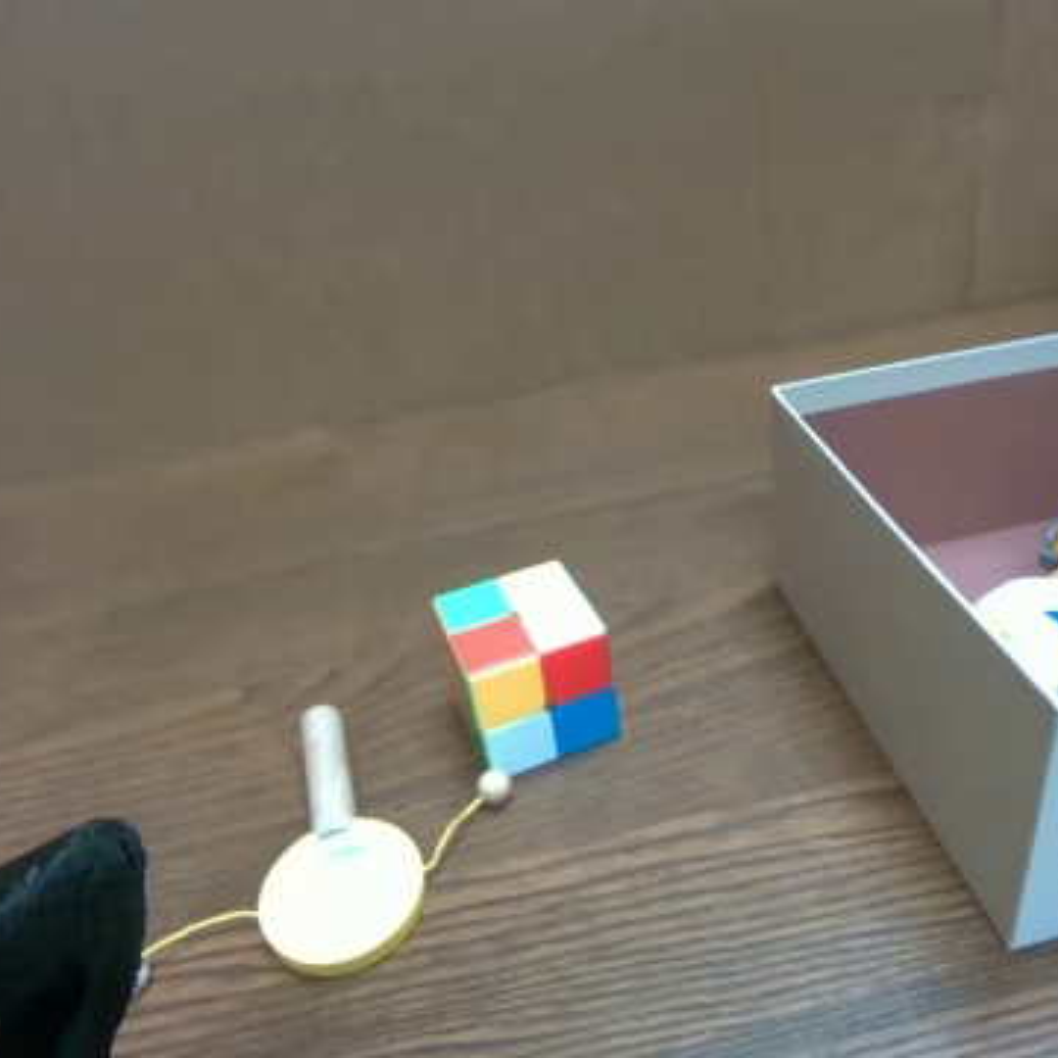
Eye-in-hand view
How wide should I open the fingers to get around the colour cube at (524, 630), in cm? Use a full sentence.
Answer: Measured across, the colour cube at (524, 630) comes to 5.1 centimetres.
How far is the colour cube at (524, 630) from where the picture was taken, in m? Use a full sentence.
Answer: In this image, the depth of the colour cube at (524, 630) is roughly 0.324 metres.
